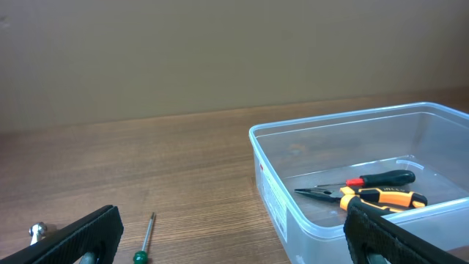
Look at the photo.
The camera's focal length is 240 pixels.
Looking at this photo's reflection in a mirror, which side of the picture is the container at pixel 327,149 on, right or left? left
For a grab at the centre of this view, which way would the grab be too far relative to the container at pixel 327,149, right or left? left
